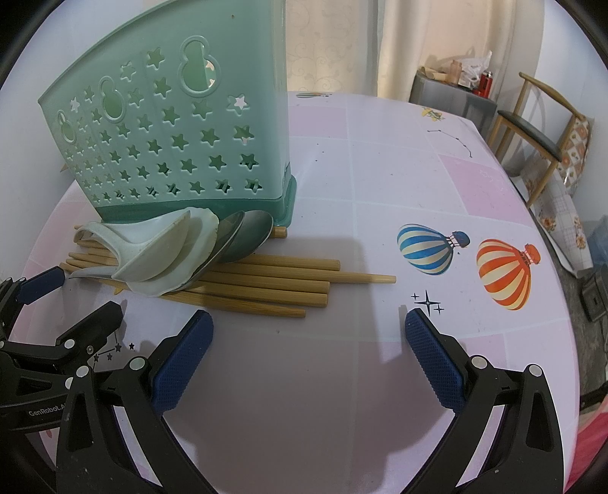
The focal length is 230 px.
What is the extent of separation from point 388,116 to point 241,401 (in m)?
0.366

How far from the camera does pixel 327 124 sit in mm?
262

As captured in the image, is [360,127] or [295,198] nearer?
[295,198]

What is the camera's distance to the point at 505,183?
21.6 centimetres

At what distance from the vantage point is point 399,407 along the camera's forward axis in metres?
0.096

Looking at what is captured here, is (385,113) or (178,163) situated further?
(385,113)

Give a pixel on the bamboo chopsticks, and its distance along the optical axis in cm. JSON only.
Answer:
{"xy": [274, 283], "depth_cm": 12.9}

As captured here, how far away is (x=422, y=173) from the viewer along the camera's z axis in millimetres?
210

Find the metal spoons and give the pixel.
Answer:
(243, 239)

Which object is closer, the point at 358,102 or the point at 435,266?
the point at 435,266

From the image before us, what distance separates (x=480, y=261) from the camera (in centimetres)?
14.8

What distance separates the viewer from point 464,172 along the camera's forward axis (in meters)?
0.219

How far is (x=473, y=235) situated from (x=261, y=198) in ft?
0.559

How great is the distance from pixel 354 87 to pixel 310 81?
0.270 meters

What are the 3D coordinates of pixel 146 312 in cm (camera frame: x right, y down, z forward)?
(-10.1, 3.8, 11.4)

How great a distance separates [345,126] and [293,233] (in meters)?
0.183

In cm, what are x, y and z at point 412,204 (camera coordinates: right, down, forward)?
(8.5, -3.9, 18.2)

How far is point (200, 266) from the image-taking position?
8.8 cm

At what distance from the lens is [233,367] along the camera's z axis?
0.302 feet
